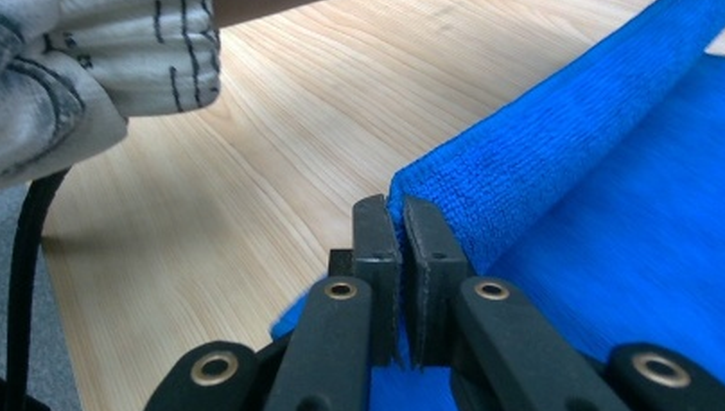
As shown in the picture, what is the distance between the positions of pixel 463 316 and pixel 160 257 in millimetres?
178

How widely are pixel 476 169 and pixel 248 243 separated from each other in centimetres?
12.1

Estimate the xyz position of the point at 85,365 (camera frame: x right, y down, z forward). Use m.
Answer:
(-0.120, 0.069, 0.167)

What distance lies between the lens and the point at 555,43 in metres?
0.27

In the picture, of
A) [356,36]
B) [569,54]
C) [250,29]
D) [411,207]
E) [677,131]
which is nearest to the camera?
[411,207]

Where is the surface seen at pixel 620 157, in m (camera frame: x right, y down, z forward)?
(0.129, -0.024, 0.195)

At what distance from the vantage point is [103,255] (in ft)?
0.67

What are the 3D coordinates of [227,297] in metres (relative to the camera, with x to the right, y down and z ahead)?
(-0.063, 0.042, 0.179)

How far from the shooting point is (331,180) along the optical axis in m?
0.22

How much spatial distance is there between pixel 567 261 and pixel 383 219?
11.2 cm

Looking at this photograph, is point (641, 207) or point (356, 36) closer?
point (641, 207)

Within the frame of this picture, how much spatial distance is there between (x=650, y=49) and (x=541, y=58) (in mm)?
88

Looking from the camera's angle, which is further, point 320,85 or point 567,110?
point 320,85

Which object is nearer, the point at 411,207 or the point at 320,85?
the point at 411,207

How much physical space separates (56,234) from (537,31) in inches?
13.27

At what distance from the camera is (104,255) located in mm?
203

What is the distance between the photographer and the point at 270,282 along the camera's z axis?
181 mm

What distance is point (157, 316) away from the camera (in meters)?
0.18

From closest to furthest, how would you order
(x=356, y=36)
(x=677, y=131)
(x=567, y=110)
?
1. (x=567, y=110)
2. (x=677, y=131)
3. (x=356, y=36)

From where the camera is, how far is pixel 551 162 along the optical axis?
0.15m

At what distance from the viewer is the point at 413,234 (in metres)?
0.09

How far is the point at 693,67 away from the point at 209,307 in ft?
0.98

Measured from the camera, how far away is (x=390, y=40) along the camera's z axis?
0.973ft
